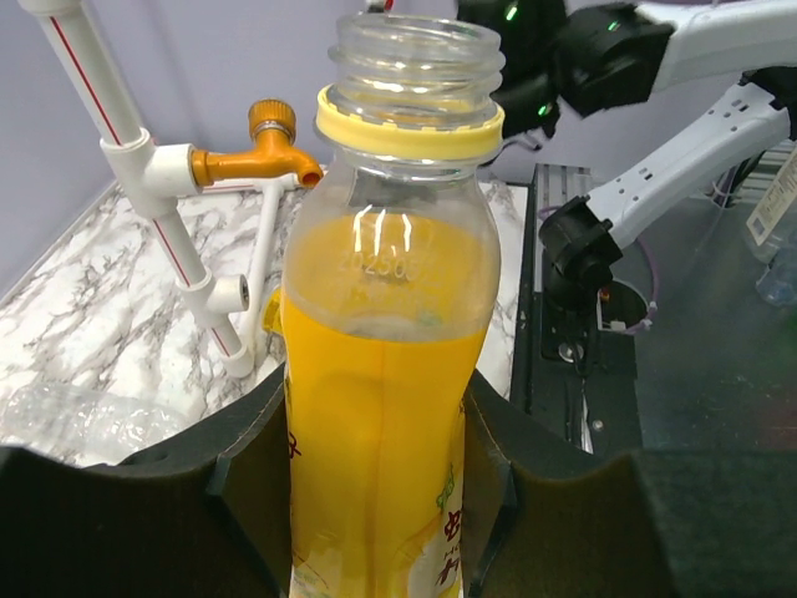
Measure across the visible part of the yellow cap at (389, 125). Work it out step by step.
Actual span ≈ 2.9 cm
Endpoints: (317, 117), (501, 138)
Apparent span = √((501 - 317)² + (138 - 117)²) = 185 px
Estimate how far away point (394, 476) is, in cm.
9.4
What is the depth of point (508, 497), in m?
0.06
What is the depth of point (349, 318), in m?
0.08
